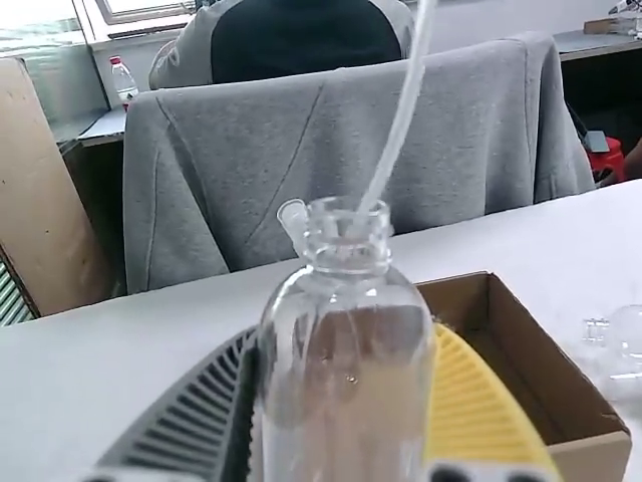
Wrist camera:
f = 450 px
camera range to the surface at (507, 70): 48.0 centimeters
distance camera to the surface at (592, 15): 220.4 centimeters
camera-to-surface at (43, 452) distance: 31.5 centimeters
